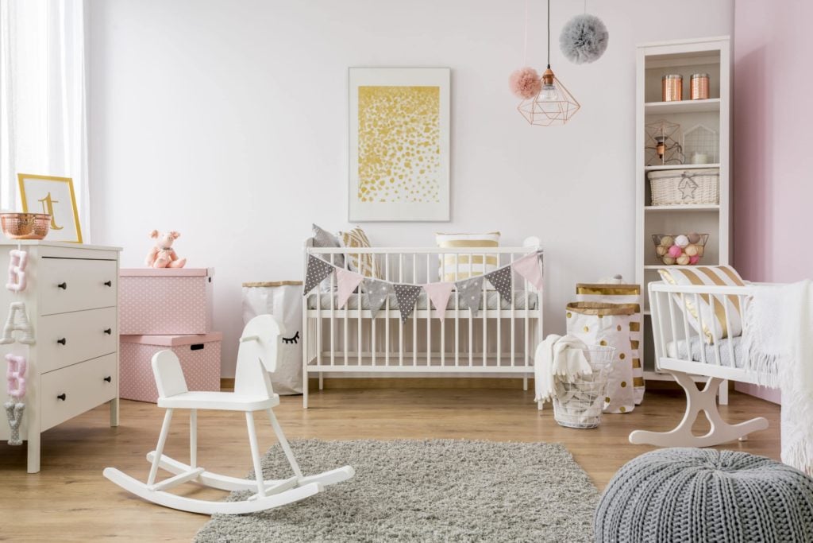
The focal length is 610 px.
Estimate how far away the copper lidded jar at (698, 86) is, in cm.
299.0
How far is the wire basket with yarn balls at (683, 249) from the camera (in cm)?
302.7
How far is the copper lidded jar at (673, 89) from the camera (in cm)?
303.3
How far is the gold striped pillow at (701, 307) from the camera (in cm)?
206.6
